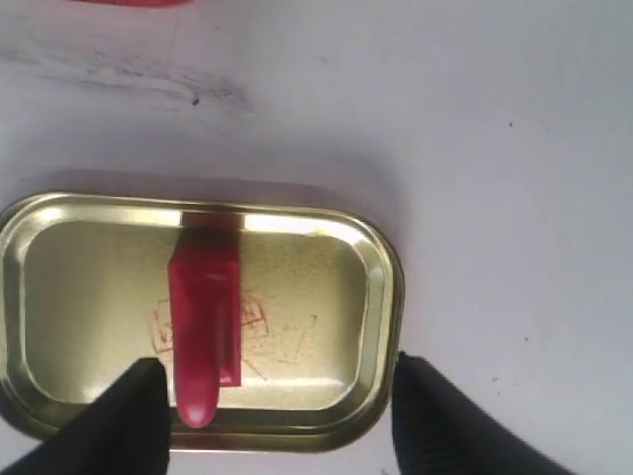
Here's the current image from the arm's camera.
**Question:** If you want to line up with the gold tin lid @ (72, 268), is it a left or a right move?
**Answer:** left

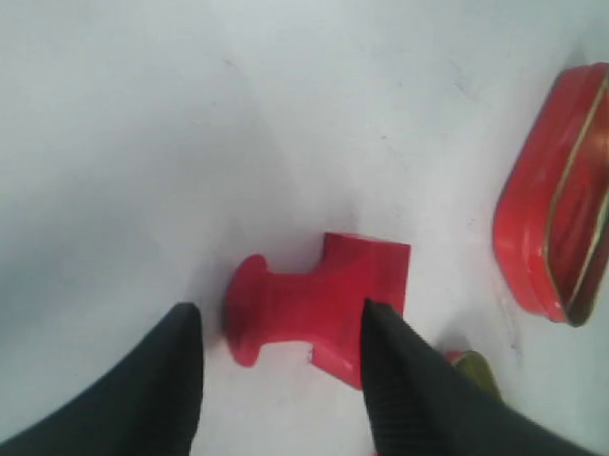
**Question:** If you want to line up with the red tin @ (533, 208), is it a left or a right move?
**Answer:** right

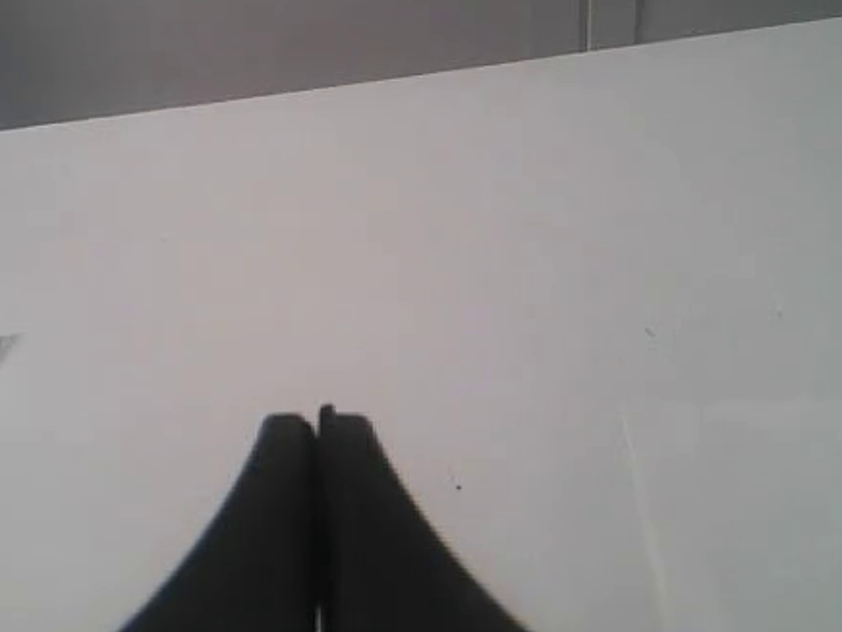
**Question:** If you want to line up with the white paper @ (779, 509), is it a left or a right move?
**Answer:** right

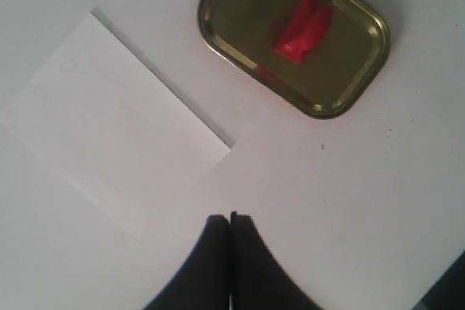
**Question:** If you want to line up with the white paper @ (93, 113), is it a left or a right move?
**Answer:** left

